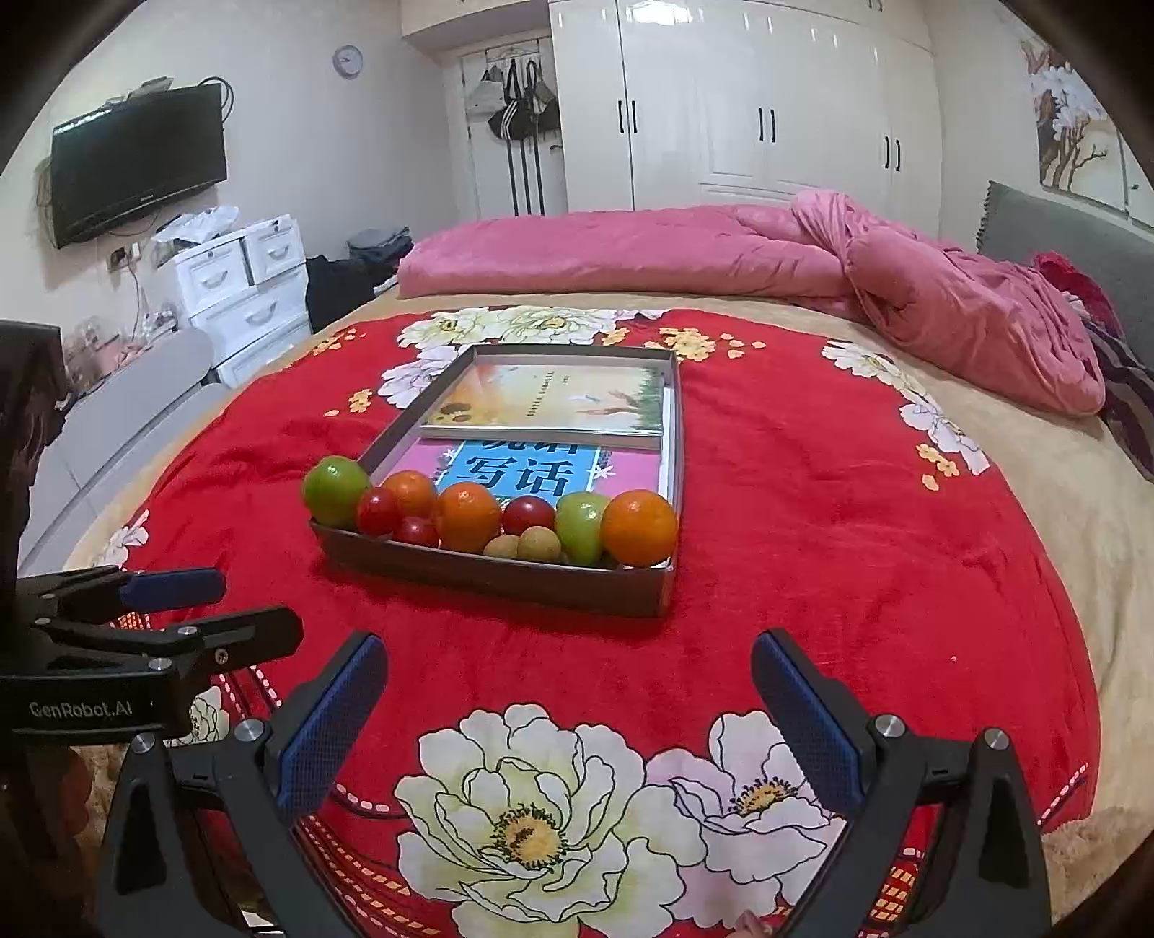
Order the orange at [639, 522] and the pink quilt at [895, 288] by distance to the camera: which is closest?
orange
How wide is the orange at [639, 522] where the fingers would close on it in m? A rough figure will do.
0.04
